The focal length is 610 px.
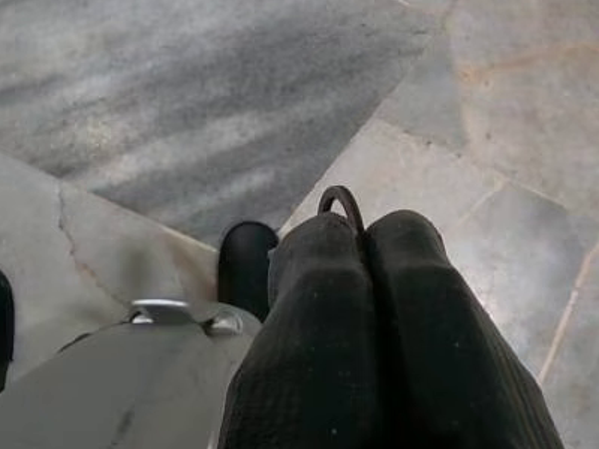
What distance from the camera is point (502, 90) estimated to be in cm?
62.1

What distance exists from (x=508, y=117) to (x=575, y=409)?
1.006 feet

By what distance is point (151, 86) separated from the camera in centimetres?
62.5

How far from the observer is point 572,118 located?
621 mm

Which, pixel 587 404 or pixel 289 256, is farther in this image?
pixel 587 404

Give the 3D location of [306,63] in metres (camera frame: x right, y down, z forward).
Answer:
(0.007, -0.167, 0.623)

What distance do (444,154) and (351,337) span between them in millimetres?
583

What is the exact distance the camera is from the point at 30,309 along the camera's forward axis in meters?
0.621

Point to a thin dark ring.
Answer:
(339, 199)

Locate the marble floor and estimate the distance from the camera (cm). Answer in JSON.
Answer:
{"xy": [122, 8], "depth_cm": 62.6}

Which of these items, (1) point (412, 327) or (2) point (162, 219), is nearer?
(1) point (412, 327)

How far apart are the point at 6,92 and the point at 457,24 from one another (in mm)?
473

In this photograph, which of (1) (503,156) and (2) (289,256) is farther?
(1) (503,156)

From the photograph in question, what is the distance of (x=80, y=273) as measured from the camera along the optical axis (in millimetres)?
621

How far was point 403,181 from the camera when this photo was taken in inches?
24.46

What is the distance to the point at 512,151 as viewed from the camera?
0.620m

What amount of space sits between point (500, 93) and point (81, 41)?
43.9 cm

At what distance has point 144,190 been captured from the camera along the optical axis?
623mm

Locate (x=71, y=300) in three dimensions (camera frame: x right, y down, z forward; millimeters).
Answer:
(-234, 77, 621)
